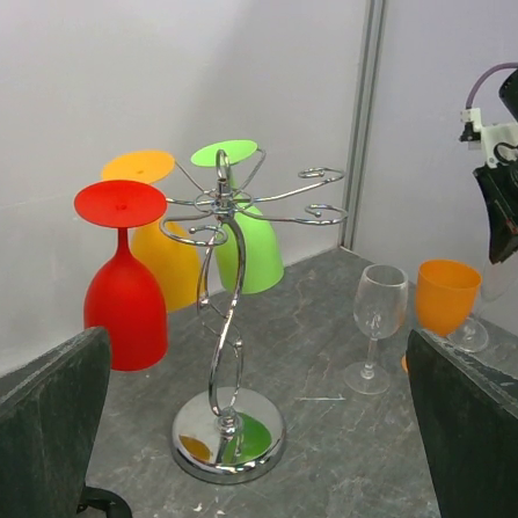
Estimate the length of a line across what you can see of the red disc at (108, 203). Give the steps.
Real size ≈ 7.4 cm
Edge pixels: (74, 203), (166, 203)
Apparent size = 166 - 74 = 92 px
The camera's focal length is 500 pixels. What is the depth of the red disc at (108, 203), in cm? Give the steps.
Depth = focal length * real size / apparent size = 500 * 7.4 / 92 = 40.2 cm
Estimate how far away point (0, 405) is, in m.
0.089
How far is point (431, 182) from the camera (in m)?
0.941
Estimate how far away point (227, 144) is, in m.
0.575
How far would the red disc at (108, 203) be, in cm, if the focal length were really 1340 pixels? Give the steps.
Depth = focal length * real size / apparent size = 1340 * 7.4 / 92 = 107.8 cm
